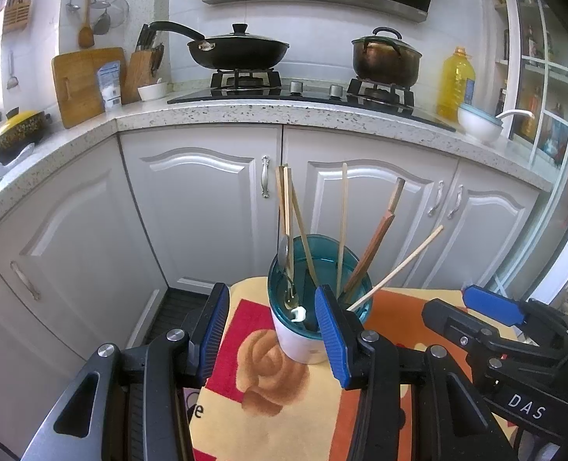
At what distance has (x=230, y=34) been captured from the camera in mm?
515

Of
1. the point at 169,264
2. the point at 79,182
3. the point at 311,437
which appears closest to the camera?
the point at 311,437

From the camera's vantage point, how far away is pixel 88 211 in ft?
1.44

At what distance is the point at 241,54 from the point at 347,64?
0.52 meters

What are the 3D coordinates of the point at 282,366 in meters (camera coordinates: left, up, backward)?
(0.000, -0.187, -0.292)

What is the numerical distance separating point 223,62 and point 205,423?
0.80 metres

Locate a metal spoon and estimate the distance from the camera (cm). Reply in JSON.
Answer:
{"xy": [283, 252], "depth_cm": 27.1}

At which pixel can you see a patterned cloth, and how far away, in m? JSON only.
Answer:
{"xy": [274, 407], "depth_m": 0.243}

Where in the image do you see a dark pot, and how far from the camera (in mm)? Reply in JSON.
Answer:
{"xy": [387, 62], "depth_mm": 511}

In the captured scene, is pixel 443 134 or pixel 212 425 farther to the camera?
pixel 443 134

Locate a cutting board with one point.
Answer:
[84, 85]

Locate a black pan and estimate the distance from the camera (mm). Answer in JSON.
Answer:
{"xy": [239, 50], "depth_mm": 505}

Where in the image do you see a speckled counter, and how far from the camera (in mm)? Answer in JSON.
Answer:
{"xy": [313, 112], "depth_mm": 431}

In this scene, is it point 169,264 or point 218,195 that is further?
point 169,264

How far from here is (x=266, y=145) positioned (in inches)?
19.94

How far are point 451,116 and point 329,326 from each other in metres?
1.05

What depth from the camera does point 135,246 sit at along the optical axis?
2.189 feet

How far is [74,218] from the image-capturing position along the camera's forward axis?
39.1 centimetres

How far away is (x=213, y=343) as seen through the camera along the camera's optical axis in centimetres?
8.1

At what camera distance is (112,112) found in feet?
1.82

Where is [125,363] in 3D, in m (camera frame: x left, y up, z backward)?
(0.055, -0.047, -0.060)

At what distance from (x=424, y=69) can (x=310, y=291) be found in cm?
107.5

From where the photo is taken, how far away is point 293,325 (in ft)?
0.74
